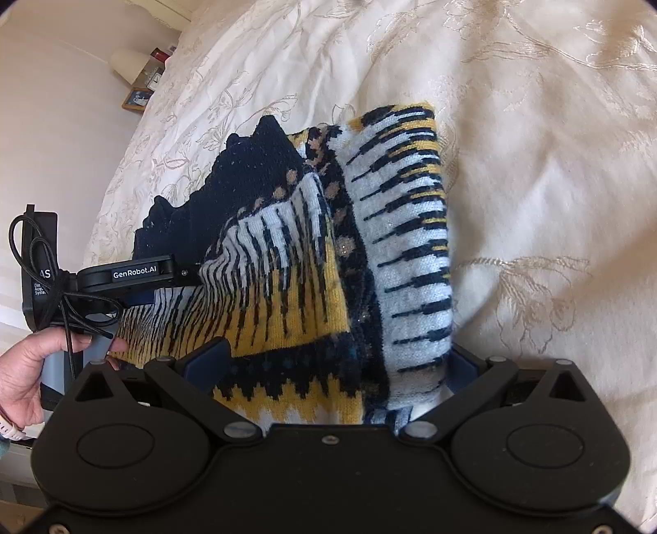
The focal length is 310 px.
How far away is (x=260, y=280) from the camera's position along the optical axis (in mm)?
179

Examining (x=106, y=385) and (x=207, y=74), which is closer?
(x=106, y=385)

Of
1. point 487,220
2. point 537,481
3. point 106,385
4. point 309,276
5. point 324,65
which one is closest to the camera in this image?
point 537,481

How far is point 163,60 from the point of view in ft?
4.125

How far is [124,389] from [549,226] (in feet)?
0.487

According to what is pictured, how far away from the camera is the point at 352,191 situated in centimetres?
14.7

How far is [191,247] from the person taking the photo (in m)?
0.261

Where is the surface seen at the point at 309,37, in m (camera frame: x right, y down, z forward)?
(-0.022, -0.223, 0.233)

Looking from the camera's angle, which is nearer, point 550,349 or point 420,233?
point 550,349

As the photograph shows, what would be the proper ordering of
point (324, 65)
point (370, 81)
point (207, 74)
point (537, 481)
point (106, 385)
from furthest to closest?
point (207, 74) → point (324, 65) → point (370, 81) → point (106, 385) → point (537, 481)

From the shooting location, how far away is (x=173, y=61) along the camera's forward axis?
2.660ft

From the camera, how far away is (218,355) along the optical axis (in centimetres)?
11.5

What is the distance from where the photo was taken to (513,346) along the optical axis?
95 mm

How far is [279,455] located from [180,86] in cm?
86.8

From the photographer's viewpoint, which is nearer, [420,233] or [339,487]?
[339,487]

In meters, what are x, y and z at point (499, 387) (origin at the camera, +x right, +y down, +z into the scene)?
(0.045, 0.031, 0.068)

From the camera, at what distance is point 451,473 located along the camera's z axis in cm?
4.3

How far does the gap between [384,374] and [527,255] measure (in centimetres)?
7.3

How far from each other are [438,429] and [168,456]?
0.179 feet

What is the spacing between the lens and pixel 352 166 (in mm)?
149

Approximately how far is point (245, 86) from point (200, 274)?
0.226 meters

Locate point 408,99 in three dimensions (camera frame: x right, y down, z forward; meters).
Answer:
(0.043, -0.094, 0.147)

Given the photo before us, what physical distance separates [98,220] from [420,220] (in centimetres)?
85.8
